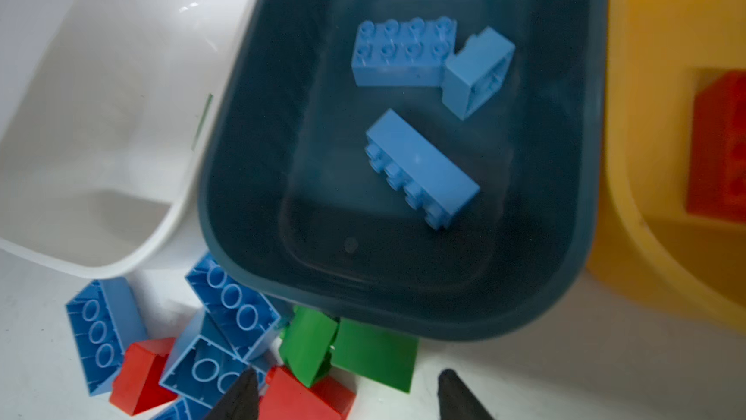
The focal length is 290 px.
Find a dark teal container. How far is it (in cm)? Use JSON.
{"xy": [310, 229], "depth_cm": 18.8}
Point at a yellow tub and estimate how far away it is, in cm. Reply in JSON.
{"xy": [672, 39], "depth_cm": 16.4}
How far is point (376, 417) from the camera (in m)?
0.157
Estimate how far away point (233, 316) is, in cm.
17.5
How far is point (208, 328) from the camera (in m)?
0.160
